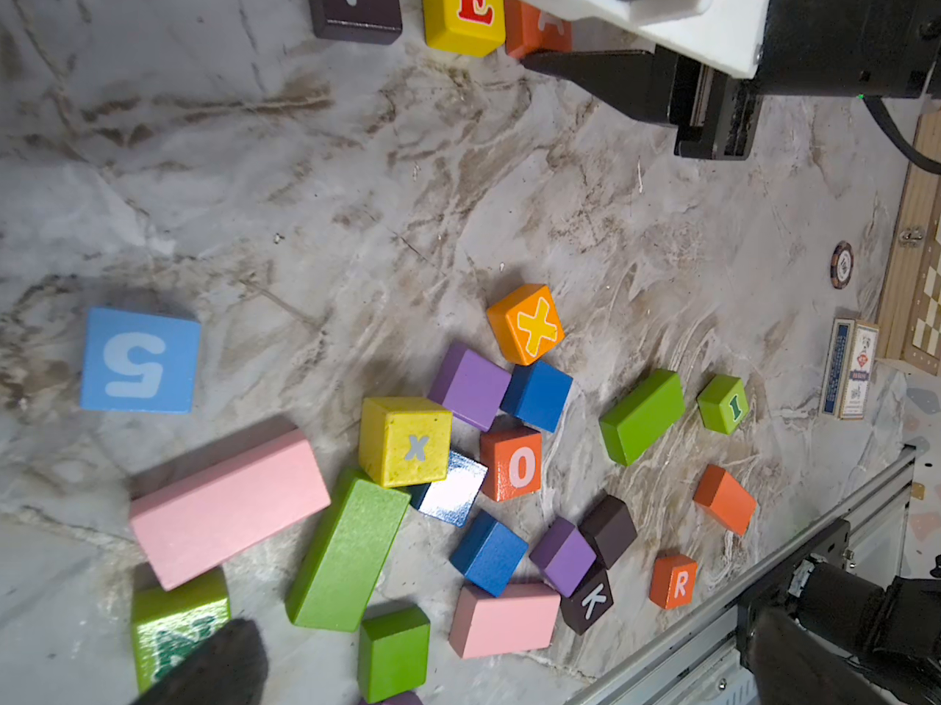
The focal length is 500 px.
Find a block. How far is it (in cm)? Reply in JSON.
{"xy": [209, 515], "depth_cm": 17.7}
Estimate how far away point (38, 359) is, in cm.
15.7
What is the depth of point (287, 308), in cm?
19.6
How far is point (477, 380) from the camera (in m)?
0.232
